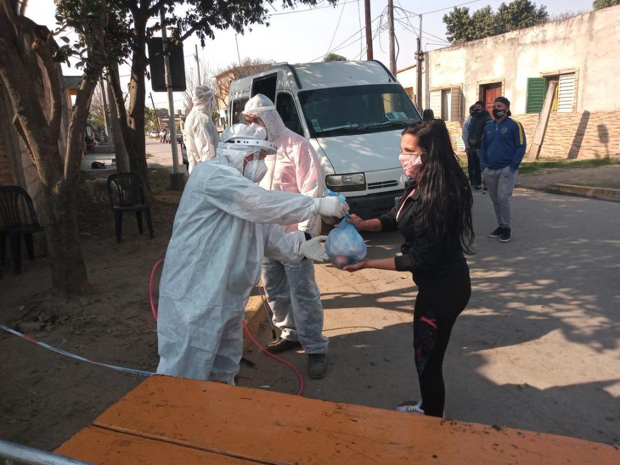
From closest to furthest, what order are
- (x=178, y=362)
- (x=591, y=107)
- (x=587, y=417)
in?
(x=178, y=362), (x=587, y=417), (x=591, y=107)

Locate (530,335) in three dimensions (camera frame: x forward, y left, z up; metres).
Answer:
(4.23, -1.93, -0.90)

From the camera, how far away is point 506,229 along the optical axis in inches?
270

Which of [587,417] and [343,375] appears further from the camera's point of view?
[343,375]

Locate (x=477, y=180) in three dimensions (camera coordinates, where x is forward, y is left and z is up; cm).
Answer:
(1141, -395, 124)

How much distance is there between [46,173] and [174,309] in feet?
9.30

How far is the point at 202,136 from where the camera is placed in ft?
23.0

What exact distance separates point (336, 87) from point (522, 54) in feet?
42.4

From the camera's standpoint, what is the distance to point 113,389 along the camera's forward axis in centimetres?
357

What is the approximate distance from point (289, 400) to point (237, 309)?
92 cm

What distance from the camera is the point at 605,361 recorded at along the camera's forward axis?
3.76 m

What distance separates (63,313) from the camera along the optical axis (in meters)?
4.60

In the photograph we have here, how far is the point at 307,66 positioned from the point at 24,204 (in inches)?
188

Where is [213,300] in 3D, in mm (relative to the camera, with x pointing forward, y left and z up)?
(2524, 504, -354)

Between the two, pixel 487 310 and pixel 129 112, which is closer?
pixel 487 310

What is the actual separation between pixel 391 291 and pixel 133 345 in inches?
109

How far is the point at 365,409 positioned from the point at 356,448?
9.6 inches

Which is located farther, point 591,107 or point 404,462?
point 591,107

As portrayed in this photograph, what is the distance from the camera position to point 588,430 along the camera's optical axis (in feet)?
9.72

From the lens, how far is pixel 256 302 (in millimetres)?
4950

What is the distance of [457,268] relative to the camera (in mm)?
2589

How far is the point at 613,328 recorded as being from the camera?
423 cm

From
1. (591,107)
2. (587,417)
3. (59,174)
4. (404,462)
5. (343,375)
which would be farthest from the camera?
(591,107)
